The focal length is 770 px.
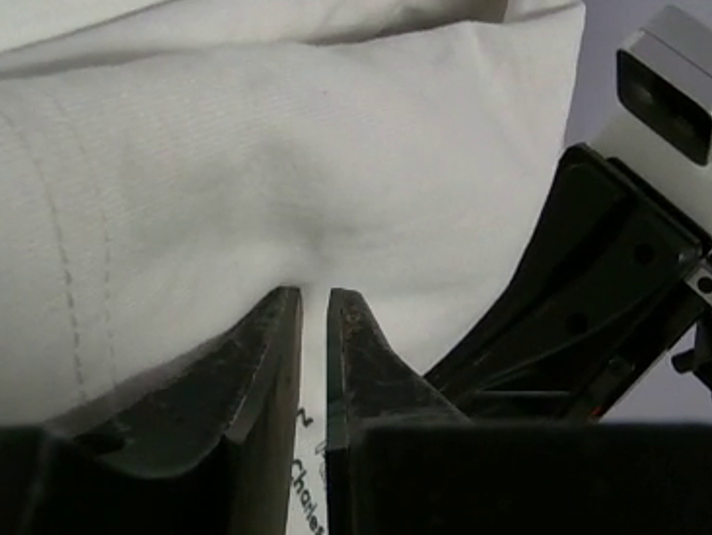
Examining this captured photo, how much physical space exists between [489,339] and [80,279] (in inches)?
7.74

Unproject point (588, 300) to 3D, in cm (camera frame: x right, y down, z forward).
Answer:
(8.2, 1.1, 27.3)

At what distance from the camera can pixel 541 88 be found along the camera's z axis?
0.689ft

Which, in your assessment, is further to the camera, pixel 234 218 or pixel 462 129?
pixel 462 129

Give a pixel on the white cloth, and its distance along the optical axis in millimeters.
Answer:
(123,176), 110 millimeters

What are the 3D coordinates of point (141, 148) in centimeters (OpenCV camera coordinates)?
(-3.2, -1.8, 11.2)

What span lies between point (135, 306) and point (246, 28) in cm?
7.0

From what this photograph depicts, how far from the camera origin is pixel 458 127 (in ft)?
0.607

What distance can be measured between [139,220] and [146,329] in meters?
0.019

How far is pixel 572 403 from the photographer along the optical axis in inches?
12.04

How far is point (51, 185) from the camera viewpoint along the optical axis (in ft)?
0.325

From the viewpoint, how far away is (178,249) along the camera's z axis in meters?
0.123

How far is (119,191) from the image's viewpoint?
109mm

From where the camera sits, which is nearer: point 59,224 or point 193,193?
point 59,224

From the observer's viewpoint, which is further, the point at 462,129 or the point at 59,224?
the point at 462,129

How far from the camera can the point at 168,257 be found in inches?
4.78

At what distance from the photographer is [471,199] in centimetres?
19.3
